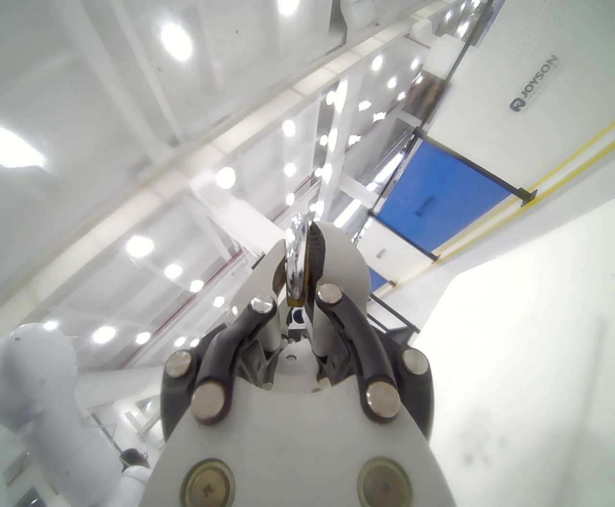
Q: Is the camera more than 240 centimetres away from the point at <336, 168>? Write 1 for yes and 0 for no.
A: 1
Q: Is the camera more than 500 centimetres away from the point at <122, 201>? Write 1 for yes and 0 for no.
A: 0
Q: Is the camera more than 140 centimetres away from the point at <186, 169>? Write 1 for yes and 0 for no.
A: 1
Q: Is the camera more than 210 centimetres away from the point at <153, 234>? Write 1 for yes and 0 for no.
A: 1
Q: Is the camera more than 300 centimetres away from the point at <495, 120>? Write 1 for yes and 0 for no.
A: 0
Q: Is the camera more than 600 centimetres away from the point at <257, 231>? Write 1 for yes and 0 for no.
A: 0
